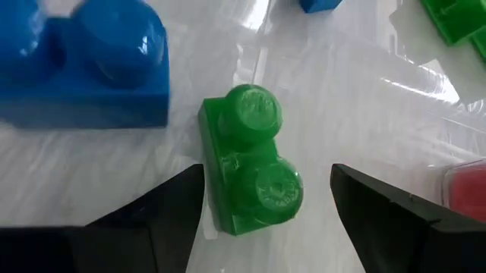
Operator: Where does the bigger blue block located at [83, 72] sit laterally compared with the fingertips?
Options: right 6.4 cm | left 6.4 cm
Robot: left 6.4 cm
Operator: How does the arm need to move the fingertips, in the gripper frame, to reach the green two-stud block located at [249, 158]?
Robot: left 0.7 cm, up 1.1 cm and back 0.1 cm
